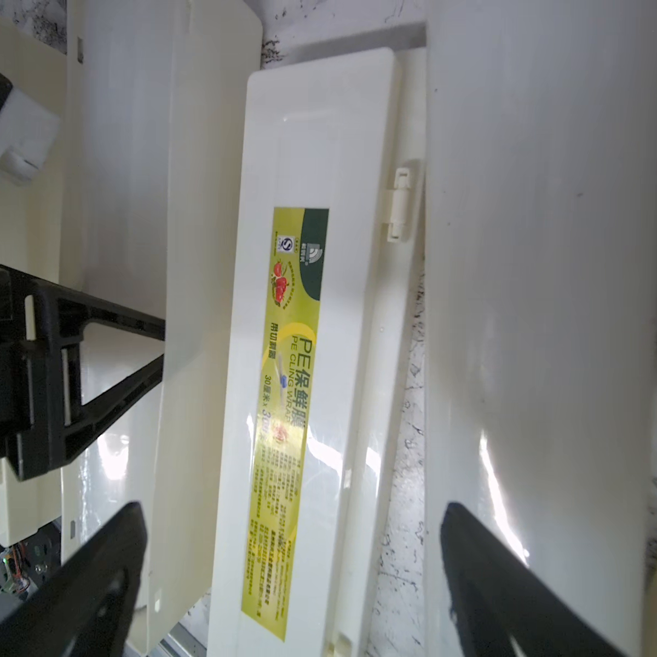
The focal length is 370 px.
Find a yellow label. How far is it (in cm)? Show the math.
Location: (299, 226)
Edge pixels: (267, 629), (300, 208)
Size in the image = sqrt((300 - 267)^2 + (629 - 208)^2) = 422 px
Actual size ≈ 20.2 cm
Distance from the camera = focal length * actual size / size in the image = 370 * 20.2 / 422 = 17.7 cm
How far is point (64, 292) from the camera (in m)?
0.159
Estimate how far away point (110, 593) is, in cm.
7.7
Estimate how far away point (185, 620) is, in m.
0.277
